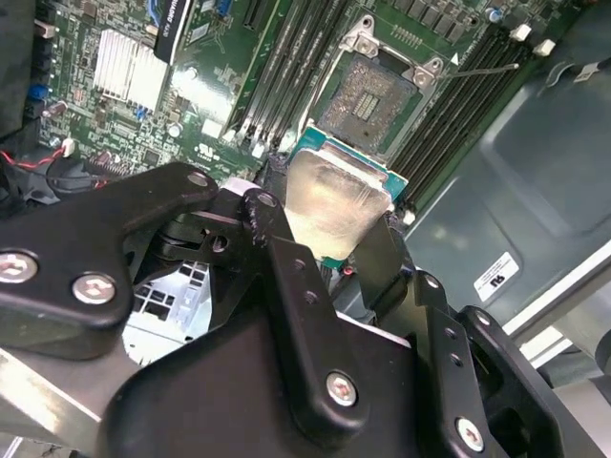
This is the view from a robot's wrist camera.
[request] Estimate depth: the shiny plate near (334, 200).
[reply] 0.145 m
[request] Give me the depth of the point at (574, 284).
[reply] 0.173 m
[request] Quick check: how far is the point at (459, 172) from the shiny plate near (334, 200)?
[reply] 0.192 m
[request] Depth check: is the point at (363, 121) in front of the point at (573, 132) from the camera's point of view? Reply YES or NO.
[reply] NO
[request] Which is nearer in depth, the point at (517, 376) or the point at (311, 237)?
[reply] the point at (517, 376)
